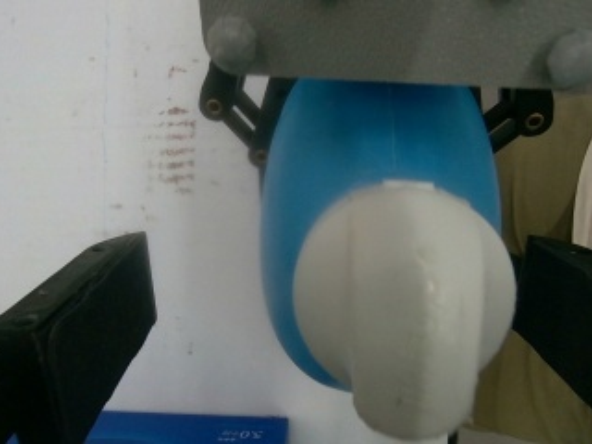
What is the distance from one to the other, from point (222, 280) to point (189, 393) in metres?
0.102

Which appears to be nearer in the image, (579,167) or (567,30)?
(567,30)

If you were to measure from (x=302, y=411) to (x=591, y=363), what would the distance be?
0.975 feet

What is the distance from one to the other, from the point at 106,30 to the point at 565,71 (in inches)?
14.01

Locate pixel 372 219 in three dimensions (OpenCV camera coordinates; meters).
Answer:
(0.013, 0.000, 0.067)

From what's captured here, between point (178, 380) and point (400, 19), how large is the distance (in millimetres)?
344

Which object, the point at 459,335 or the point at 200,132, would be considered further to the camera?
the point at 200,132

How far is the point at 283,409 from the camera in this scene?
1.112 feet

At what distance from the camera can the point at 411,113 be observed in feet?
0.284

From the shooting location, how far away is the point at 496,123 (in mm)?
113

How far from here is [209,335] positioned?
0.339 metres

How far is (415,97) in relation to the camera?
0.291ft

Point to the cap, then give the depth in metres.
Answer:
[404, 306], 0.061 metres

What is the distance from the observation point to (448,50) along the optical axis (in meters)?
0.078

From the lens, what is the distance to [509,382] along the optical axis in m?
0.422

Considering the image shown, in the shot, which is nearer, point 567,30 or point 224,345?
point 567,30

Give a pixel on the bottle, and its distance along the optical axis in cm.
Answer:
(380,139), 8.3 cm

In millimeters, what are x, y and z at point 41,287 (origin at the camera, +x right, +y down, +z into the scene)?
(-45, 12, 70)

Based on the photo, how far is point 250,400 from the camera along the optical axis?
1.115ft
